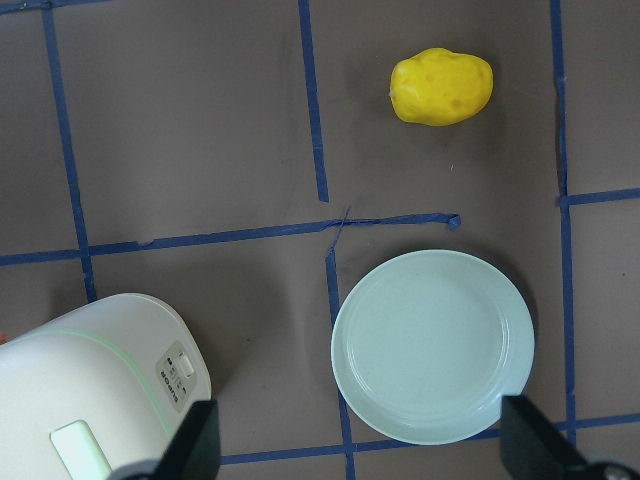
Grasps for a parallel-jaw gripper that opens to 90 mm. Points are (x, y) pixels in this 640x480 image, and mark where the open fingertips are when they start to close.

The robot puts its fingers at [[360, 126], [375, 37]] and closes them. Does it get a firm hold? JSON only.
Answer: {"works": false, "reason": "misses"}

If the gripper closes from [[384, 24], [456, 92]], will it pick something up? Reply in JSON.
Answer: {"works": false, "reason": "finger_hits_object"}

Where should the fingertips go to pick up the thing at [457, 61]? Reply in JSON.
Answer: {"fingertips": [[437, 137], [441, 39]]}

